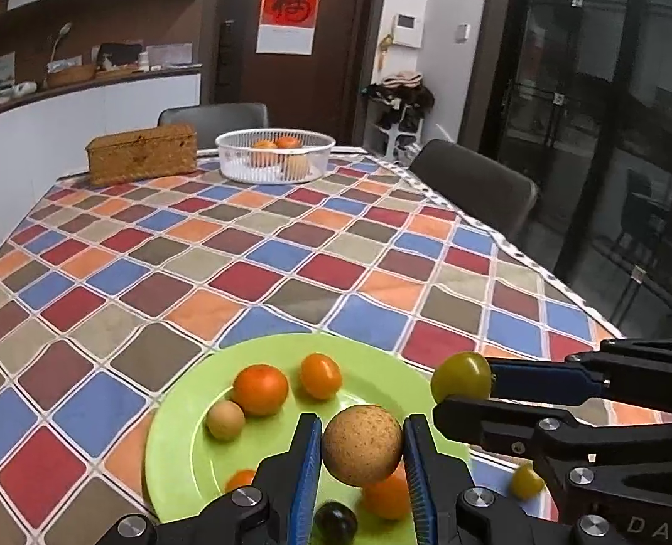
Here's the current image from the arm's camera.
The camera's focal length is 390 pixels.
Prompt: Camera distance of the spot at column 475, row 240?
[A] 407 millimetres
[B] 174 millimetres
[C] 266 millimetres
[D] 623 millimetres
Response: D

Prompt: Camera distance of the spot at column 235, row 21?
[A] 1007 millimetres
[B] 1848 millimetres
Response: B

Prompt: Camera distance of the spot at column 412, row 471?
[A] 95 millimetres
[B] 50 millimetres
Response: A

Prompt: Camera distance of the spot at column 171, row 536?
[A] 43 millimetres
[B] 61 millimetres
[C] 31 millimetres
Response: B

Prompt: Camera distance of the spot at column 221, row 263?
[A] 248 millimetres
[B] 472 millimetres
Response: B

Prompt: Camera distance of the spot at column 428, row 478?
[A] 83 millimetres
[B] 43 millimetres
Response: A

